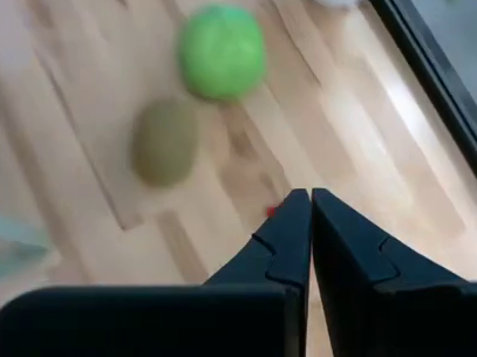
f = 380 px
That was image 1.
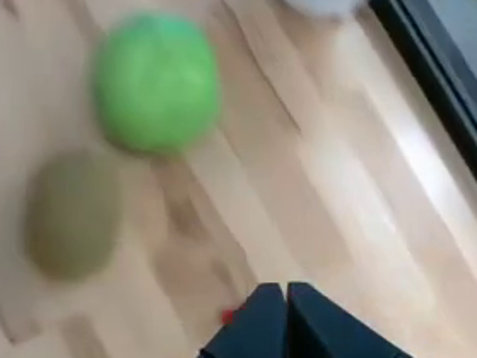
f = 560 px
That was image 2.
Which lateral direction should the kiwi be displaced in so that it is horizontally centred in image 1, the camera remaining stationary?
Right.
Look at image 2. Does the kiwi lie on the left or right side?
Left.
